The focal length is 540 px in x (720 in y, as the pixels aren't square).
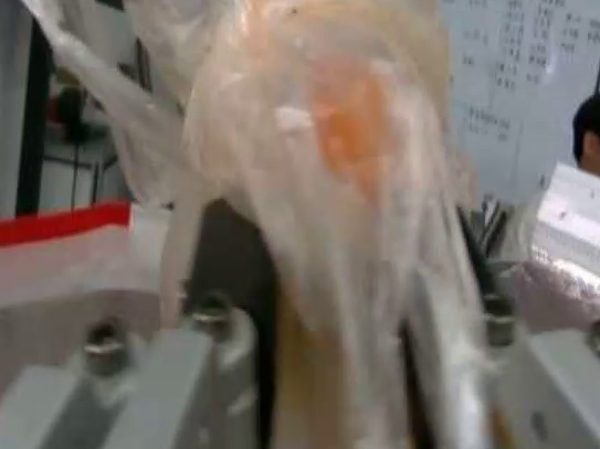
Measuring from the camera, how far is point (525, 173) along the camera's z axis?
9.213 feet

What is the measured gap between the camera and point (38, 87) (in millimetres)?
1208

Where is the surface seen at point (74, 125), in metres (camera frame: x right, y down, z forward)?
(-0.805, -0.266, 1.900)

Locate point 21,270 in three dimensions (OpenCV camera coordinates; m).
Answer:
(-0.095, 0.012, 0.183)

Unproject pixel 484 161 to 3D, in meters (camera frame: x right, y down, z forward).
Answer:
(0.938, -0.243, 2.797)

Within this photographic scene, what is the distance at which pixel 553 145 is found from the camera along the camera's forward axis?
2.780 meters

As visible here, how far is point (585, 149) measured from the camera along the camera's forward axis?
184.1cm

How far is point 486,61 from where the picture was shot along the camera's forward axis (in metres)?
2.701

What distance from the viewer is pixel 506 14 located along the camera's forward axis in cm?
265.5

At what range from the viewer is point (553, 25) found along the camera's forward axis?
104.75 inches

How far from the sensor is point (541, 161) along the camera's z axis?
2.791 m

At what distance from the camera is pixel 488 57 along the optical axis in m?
2.698
